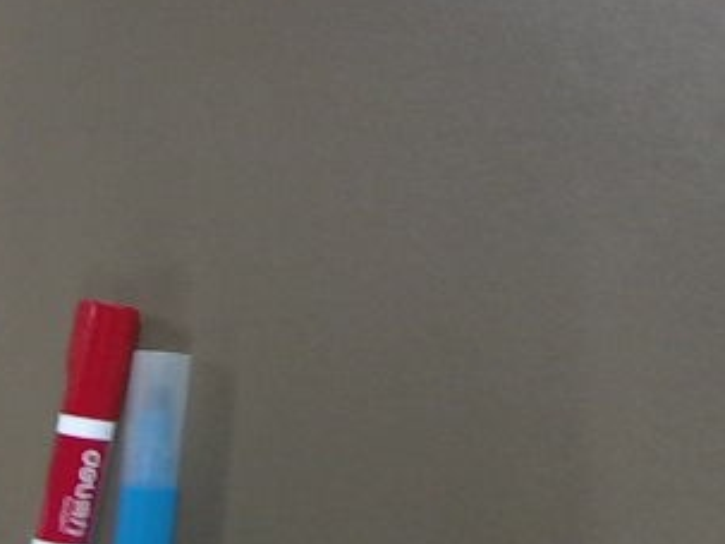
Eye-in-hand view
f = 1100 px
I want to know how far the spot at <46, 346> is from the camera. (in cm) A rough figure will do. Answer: I'd say 31cm.
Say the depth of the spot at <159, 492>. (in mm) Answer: It's about 289mm away.
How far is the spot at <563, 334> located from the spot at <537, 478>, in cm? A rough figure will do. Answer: About 4cm apart.
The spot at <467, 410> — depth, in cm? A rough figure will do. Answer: I'd say 29cm.
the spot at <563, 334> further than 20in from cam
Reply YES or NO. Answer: NO
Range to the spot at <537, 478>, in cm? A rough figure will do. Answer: The spot at <537, 478> sits about 28cm away.
